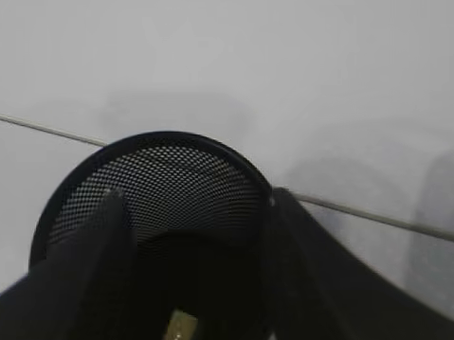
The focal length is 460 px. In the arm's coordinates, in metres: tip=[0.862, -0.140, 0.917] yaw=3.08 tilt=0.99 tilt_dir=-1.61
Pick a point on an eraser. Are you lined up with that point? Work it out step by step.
Eraser: at (184, 331)
Where the gripper would land, going straight down: (203, 295)
Offset right in the image ≈ -0.009 m
Offset up in the image ≈ -0.018 m
Image right, in the arm's axes = (cos(yaw), sin(yaw)) = (cos(3.08), sin(3.08)) = (-0.998, 0.062)
Image up, in the arm's axes = (-sin(yaw), cos(yaw)) = (-0.062, -0.998)
Move = offset right * image right + offset up * image up = -0.009 * (-0.998, 0.062) + (-0.018) * (-0.062, -0.998) = (0.010, 0.017) m
Target = tip + move = (0.862, -0.140) + (0.010, 0.017) = (0.872, -0.123) m
Distance to move = sqrt(0.010^2 + 0.017^2) = 0.01972 m
Lined up (within 0.02 m)? 0.01972 < 0.02, so yes
